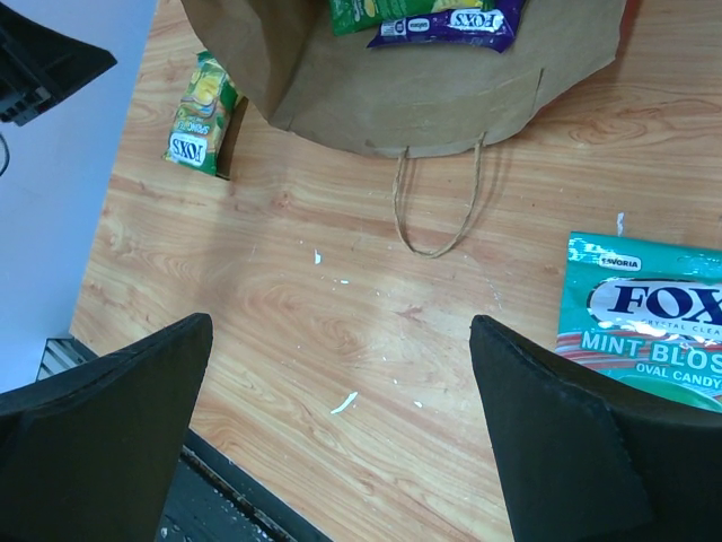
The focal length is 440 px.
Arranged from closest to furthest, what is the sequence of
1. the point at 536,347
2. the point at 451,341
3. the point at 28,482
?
the point at 28,482
the point at 536,347
the point at 451,341

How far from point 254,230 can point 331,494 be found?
0.899ft

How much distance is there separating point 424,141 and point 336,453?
0.276 meters

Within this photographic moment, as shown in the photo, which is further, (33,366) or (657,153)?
(33,366)

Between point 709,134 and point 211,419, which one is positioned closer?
point 709,134

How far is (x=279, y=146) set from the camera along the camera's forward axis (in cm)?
48.0

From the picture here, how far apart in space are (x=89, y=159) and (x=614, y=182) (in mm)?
757

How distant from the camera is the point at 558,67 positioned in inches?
11.40

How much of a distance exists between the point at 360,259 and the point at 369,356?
0.086 meters

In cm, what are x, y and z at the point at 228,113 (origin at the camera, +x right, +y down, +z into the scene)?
(-15.3, -18.3, 51.7)

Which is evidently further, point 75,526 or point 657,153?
point 657,153

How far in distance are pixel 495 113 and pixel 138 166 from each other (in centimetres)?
54.8

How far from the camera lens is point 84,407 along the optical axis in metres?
0.081

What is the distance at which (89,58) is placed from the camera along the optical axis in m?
0.381

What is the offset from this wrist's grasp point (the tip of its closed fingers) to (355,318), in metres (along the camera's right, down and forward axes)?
(0.005, 0.025, 0.238)

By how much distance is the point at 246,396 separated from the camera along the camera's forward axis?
17.73 inches

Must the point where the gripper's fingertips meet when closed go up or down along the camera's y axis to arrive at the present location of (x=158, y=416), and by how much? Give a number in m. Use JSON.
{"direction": "down", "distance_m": 0.018}

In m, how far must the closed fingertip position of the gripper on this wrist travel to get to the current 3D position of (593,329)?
0.188

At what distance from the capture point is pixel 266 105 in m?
0.378

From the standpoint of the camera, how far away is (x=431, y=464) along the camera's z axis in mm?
327

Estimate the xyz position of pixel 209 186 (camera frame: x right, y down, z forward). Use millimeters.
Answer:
(-185, -101, 545)

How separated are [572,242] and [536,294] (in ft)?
0.138

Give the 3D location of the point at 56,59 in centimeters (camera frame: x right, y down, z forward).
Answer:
(-25.0, -17.3, 36.0)

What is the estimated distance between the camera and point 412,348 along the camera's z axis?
13.83 inches

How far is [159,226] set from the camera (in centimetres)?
59.8

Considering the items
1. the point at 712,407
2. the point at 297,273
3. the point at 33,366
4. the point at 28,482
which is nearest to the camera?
the point at 28,482

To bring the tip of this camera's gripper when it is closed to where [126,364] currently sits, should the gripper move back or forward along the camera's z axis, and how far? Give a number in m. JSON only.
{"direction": "back", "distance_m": 0.051}
